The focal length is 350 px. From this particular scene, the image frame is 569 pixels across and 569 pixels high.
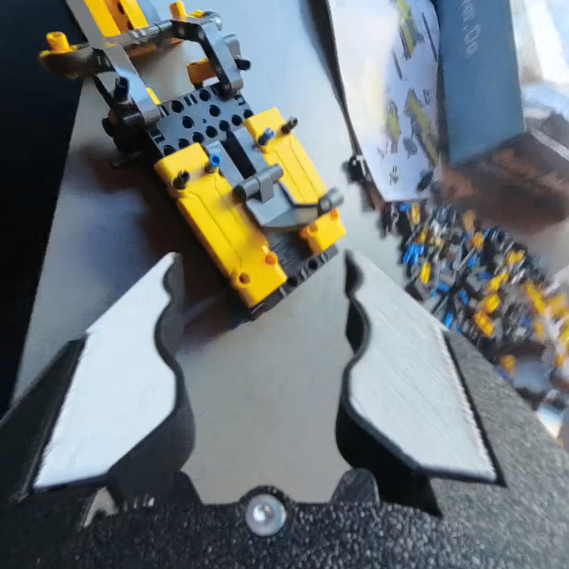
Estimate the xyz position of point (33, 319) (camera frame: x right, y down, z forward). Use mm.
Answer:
(-102, 14, 137)

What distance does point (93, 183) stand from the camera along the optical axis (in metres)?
0.158

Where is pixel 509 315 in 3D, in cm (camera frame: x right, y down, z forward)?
(19.0, 2.7, 30.7)

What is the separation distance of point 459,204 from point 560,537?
29.0 cm

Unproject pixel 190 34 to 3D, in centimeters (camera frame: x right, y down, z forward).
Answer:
(-4.6, -12.1, 17.0)

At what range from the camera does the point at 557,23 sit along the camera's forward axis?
0.876 ft

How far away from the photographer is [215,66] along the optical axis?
170 mm

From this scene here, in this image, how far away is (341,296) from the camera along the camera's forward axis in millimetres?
224

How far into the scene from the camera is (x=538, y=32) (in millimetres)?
252

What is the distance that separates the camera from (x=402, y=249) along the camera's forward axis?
0.857ft

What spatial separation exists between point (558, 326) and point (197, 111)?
0.389 meters

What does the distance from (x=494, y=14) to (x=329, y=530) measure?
1.171ft

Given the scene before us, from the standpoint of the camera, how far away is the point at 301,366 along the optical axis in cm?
20.0

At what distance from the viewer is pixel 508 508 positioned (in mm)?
58

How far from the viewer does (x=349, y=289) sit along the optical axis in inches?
5.27

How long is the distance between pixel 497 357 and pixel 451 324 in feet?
0.210
